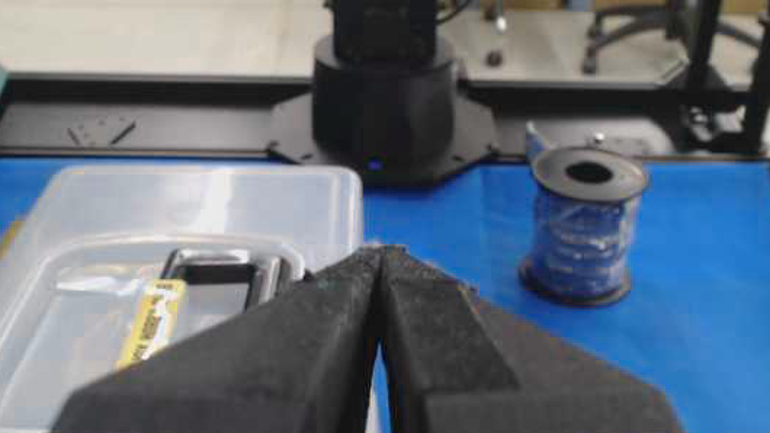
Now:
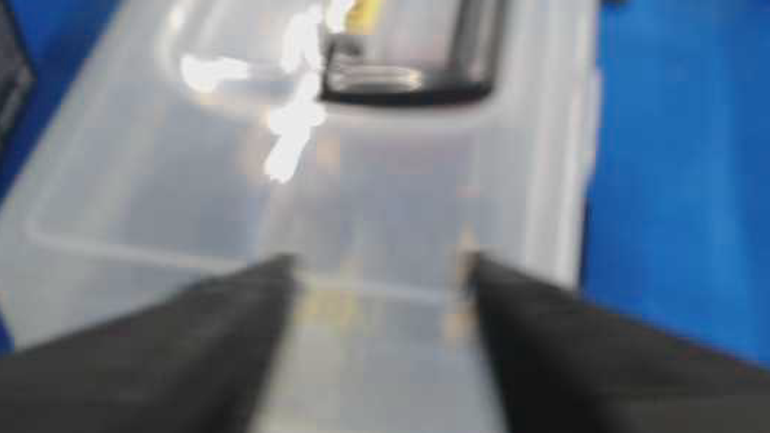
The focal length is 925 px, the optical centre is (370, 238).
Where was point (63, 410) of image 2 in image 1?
on the gripper
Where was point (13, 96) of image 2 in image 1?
out of view
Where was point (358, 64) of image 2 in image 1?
hidden
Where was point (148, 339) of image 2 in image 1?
on the gripper
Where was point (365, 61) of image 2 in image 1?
hidden
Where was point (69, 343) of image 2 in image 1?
on the gripper
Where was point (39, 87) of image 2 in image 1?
out of view
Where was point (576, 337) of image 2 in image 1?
on the gripper
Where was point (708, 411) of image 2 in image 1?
on the gripper
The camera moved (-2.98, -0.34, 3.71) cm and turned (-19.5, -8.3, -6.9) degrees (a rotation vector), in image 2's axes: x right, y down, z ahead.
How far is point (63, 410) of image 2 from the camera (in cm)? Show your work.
Same point in image 1: it moves with the camera, so can't triangulate
Estimated depth ≈ 10.7 cm
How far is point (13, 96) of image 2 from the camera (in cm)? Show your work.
Same point in image 1: out of view, so can't triangulate
Estimated depth ≈ 47.9 cm
